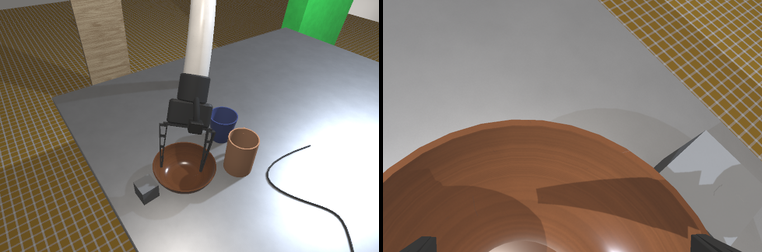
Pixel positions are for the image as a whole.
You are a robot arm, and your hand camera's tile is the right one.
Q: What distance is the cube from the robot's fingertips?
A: ~8.8 cm
